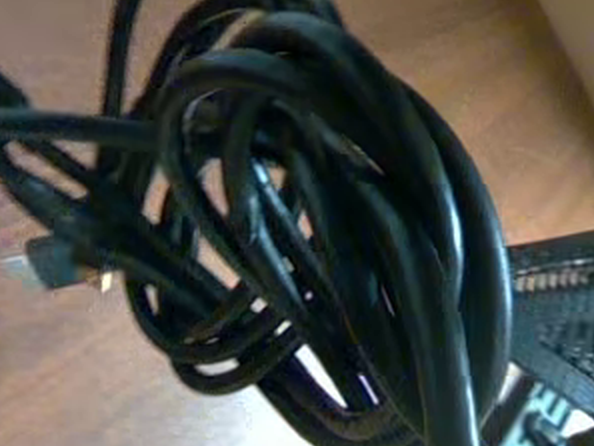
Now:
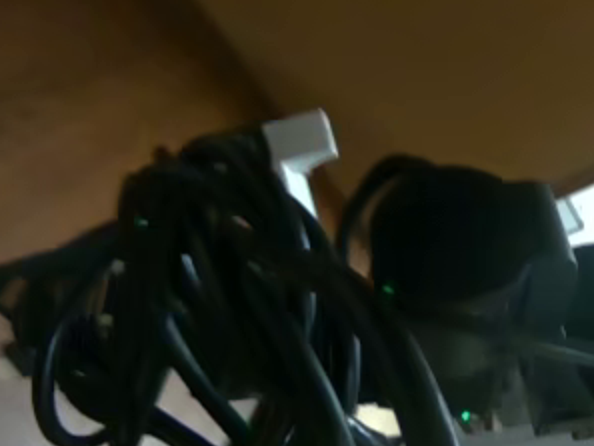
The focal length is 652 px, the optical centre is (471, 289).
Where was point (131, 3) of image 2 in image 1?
out of view
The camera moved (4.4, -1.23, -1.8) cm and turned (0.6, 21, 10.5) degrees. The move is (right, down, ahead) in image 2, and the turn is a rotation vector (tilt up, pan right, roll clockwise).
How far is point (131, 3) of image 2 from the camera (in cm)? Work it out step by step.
In image 1: out of view, so can't triangulate
Depth by eye: about 70.8 cm
